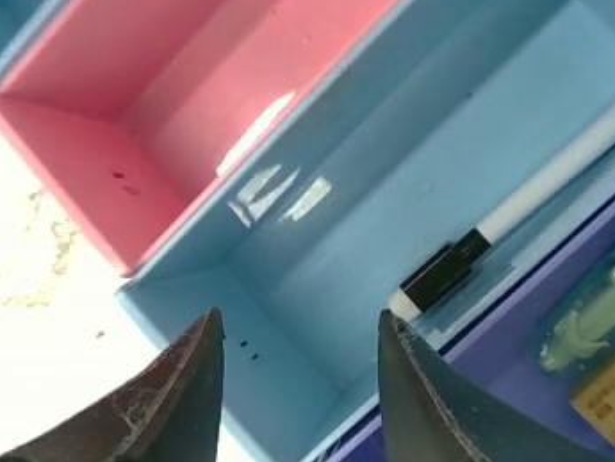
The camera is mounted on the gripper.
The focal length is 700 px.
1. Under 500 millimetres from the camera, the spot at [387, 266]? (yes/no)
yes
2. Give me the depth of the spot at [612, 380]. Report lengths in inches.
8.9 inches
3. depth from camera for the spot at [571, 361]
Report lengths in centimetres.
23.4 centimetres
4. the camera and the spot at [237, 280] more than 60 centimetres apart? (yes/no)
no
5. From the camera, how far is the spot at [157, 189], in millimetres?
263 millimetres
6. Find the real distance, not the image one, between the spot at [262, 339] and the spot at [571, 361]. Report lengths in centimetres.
10.6 centimetres
